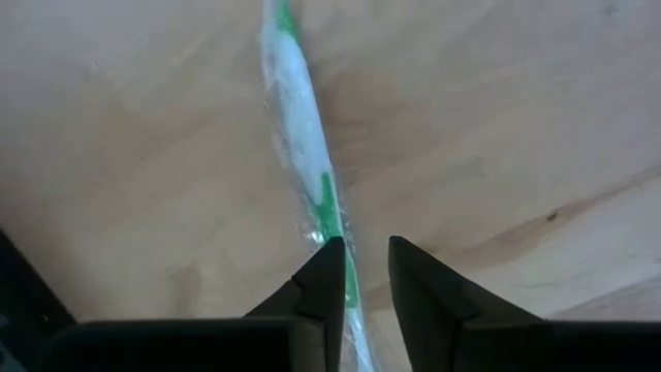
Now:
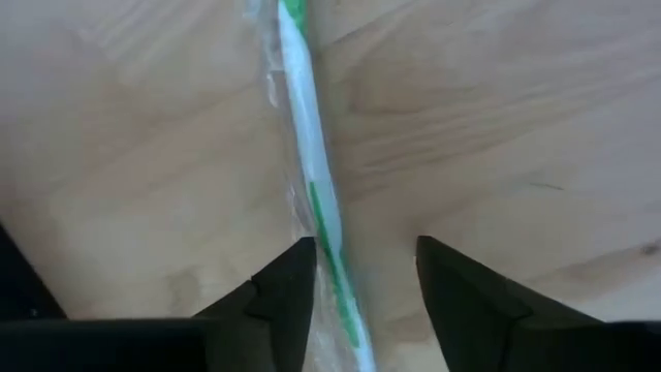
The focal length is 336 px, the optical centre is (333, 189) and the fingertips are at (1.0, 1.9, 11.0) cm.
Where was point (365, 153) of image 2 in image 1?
[339, 156]
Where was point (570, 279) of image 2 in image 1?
[500, 245]
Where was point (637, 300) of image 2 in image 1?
[547, 257]
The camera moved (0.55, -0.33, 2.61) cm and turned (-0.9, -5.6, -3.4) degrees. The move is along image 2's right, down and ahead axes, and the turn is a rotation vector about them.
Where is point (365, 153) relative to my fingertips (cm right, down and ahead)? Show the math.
Same point in image 1: (339, 156)
Lens distortion: small
Corrected for the turn = (339, 156) rotated by (0.9, 5.6, 3.4) degrees = (374, 152)
Parallax in x = 374 - 365 = 9 px, too small to triangulate
Depth ~ 10.7 cm
Right of the camera = (x - centre x) * depth / focal length = (365 - 333) * 10.7 / 336 = 1.0 cm
Down from the camera = (y - centre y) * depth / focal length = (153 - 189) * 10.7 / 336 = -1.1 cm
Offset = (right, down, depth) - fingertips = (1.0, -1.1, 10.7) - (1.0, 1.9, 11.0) = (0.0, -3.0, -0.3) cm
Between the fingers? no
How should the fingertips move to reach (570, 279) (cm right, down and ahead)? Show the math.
Same point in image 1: (500, 245)
Lens distortion: small
Corrected for the turn = (500, 245) rotated by (0.9, 5.6, 3.4) degrees = (539, 254)
Parallax in x = 539 - 570 = -31 px
Pixels from centre = 539 - 333 = 206 px
Depth = (focal length * move right - pixels from centre * move ahead) / parallax = (336 * 0.55 - 206 * 2.61) / (-31) = (184.8 - 537.66) / (-31) = -352.86 / (-31) = 11.4 cm
Right of the camera ~ 8.2 cm
Down from the camera ~ 3.1 cm
Offset = (right, down, depth) - fingertips = (8.2, 3.1, 11.4) - (1.0, 1.9, 11.0) = (7.2, 1.2, 0.4) cm
Between the fingers? no
